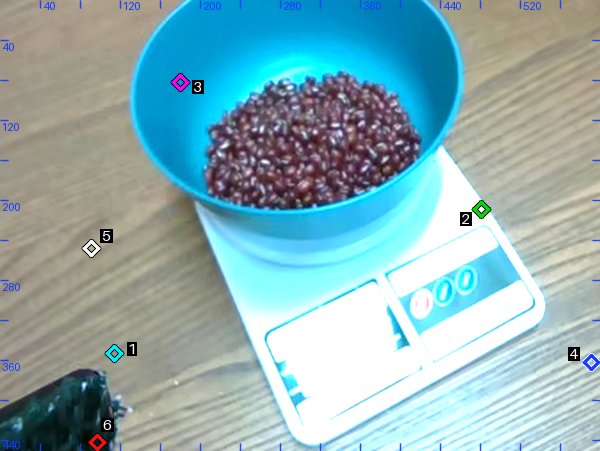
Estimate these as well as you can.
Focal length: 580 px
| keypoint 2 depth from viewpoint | 0.33 metres |
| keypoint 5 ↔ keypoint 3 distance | 0.12 metres |
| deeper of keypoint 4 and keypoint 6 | keypoint 4 |
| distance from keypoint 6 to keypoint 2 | 0.27 metres |
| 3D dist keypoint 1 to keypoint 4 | 0.27 metres |
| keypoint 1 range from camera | 0.35 metres |
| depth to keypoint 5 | 0.39 metres |
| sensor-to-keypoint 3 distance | 0.34 metres |
